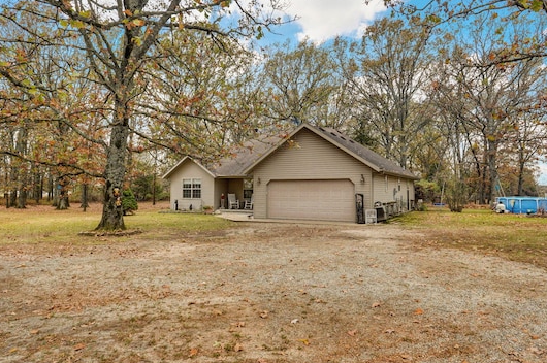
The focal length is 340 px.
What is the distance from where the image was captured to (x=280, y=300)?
5.20 metres

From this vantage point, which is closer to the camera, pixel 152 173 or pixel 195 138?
pixel 195 138

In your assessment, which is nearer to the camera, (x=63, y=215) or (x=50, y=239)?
(x=50, y=239)

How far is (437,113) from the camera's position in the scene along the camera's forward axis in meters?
28.0

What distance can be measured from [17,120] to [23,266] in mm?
4466

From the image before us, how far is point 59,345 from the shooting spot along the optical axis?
12.1 ft

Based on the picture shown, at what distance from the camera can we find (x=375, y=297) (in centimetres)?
533

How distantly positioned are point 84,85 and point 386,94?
71.4 feet

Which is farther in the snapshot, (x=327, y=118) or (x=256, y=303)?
(x=327, y=118)

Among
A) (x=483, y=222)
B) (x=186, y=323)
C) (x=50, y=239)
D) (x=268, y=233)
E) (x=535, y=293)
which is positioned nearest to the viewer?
(x=186, y=323)

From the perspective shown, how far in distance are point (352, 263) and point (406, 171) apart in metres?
18.4

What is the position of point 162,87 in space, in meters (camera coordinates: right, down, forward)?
(-4.12, -3.51, 12.71)

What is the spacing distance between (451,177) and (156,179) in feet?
97.7

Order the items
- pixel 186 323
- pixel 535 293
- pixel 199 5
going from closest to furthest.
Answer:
pixel 186 323 < pixel 535 293 < pixel 199 5

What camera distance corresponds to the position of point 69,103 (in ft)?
44.1

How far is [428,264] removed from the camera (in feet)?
25.0

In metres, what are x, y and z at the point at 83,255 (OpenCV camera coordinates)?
(-4.82, 1.86, 8.68)

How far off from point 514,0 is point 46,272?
9.40m

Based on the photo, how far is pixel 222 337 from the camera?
3.88 meters

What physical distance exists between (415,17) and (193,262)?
6.57 meters

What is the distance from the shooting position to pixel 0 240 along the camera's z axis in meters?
10.7

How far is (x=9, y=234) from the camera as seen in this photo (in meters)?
12.2

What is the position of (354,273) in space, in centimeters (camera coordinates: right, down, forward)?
(159, 181, 680)
